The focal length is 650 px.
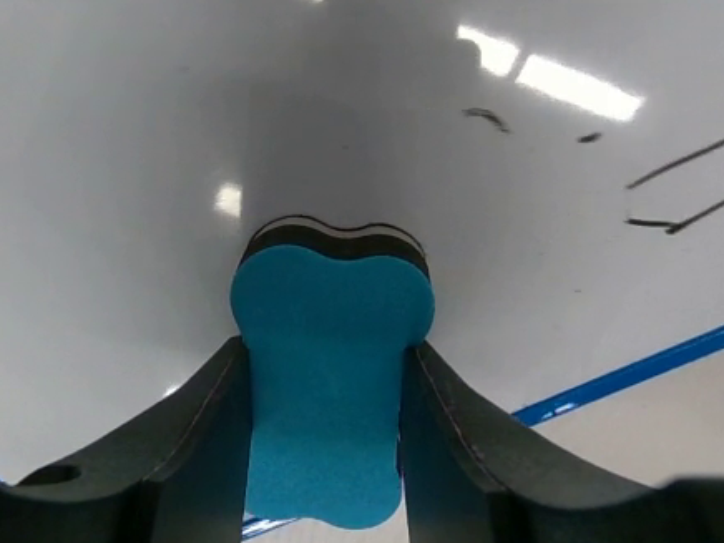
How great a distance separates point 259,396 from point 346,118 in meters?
0.062

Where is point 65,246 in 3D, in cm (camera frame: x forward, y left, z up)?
(14.5, 6.8, 0.6)

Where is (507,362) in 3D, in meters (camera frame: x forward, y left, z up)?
(0.156, -0.034, -0.022)

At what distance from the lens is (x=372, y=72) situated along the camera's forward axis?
128 millimetres

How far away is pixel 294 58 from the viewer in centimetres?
12.7

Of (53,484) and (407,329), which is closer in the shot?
(53,484)

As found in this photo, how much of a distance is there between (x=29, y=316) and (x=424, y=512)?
0.106 meters

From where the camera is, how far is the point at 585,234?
0.465 feet

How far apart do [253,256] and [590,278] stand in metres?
0.074

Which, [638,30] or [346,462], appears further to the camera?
[346,462]

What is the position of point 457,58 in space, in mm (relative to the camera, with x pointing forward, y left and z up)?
(127, -18, 41)

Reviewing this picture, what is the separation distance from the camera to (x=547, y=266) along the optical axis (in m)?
0.145

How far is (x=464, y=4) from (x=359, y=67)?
23 millimetres

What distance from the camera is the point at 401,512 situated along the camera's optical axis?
0.583 ft

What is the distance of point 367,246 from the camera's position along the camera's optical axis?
0.136 m

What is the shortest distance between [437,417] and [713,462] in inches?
4.27

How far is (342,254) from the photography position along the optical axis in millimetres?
133

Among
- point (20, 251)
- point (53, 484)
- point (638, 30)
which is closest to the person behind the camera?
point (53, 484)

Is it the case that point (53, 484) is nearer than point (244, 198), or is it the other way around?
point (53, 484)

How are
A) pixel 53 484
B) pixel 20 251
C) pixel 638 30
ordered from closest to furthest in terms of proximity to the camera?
pixel 53 484, pixel 638 30, pixel 20 251

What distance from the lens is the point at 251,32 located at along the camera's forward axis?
12.5cm

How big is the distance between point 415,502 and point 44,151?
105 mm

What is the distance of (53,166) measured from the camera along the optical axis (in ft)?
0.450
